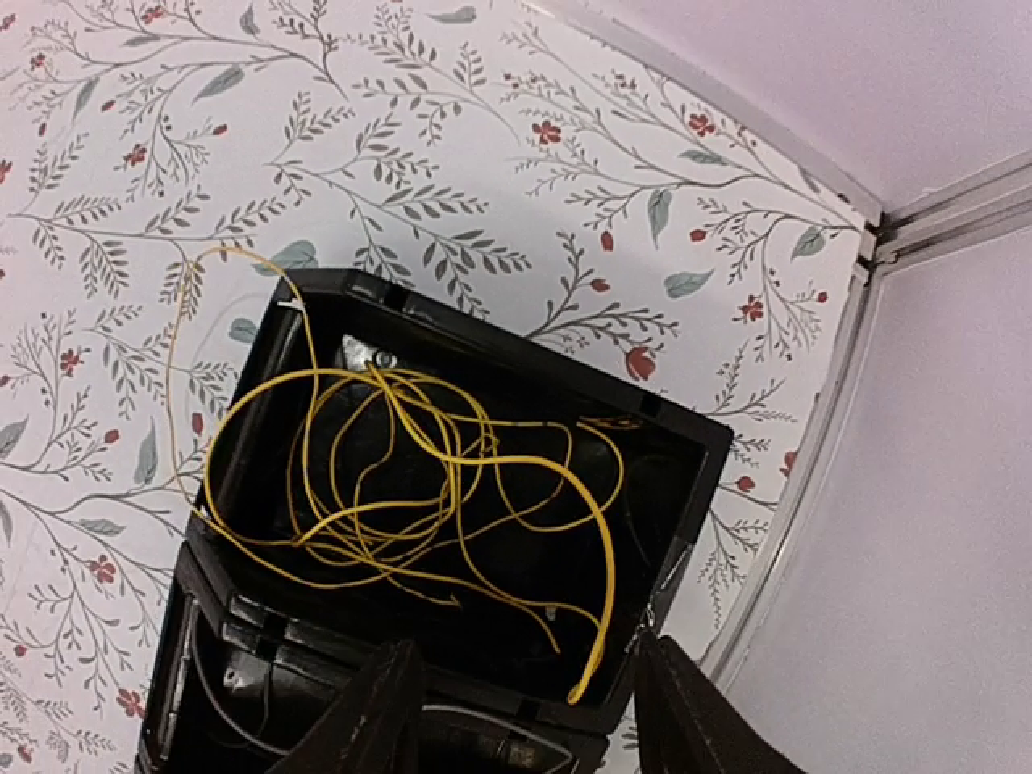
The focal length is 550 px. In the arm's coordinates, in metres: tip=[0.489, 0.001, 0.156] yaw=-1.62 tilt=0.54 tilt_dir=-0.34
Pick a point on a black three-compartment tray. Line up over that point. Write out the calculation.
Black three-compartment tray: at (671, 452)
Where the gripper would land: (468, 529)
Gap right in the picture ≈ 0.071 m
Gap up in the picture ≈ 0.033 m
Picture right, in the arm's axes = (cos(yaw), sin(yaw)) = (cos(-1.62), sin(-1.62)) = (-0.049, -0.999)
Picture up, in the arm's axes = (-sin(yaw), cos(yaw)) = (0.999, -0.049)
Move = gap right × picture right + gap up × picture up = 0.071 × (-0.049, -0.999) + 0.033 × (0.999, -0.049) = (0.029, -0.073) m
New position = tip + move = (0.489, 0.001) + (0.029, -0.073) = (0.518, -0.072) m
Length of the move = √(0.029² + (-0.073)²) = 0.079 m
Lined up to begin with (within 0.02 m)? 0.079 ≥ 0.02, so no
